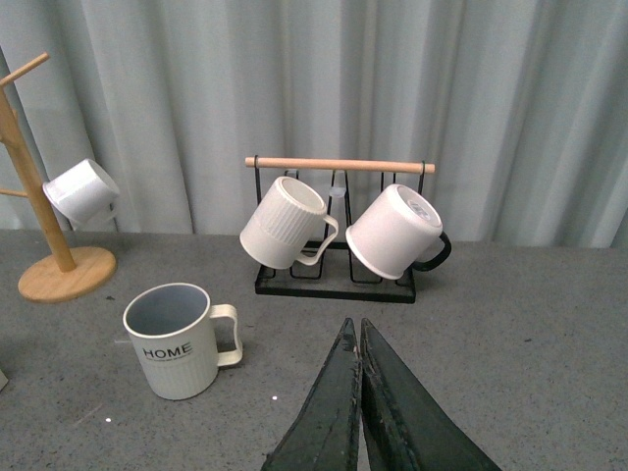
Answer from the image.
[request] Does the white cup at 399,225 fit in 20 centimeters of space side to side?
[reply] Yes.
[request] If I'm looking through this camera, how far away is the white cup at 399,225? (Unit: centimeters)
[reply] 45.2 centimeters.
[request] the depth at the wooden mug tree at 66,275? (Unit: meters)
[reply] 0.585 meters.
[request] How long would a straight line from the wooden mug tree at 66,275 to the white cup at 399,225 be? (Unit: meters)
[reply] 0.496 meters.
